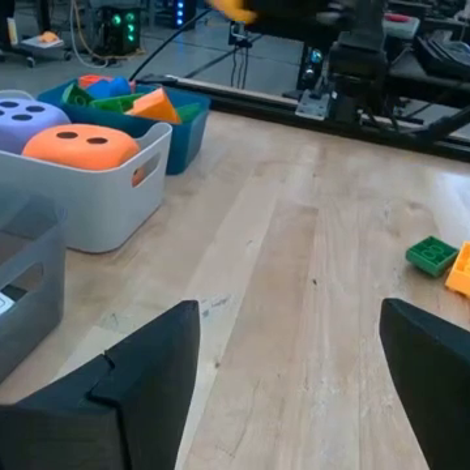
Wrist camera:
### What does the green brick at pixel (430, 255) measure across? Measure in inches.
1.5 inches

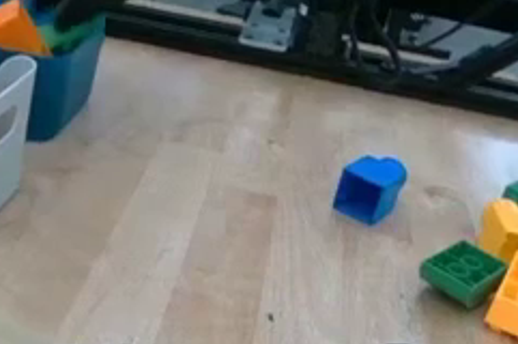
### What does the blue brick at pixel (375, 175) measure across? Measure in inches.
1.7 inches

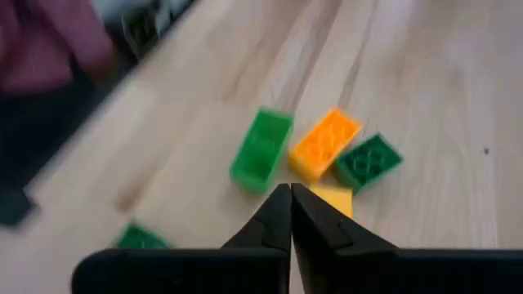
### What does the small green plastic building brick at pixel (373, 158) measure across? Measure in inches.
1.2 inches

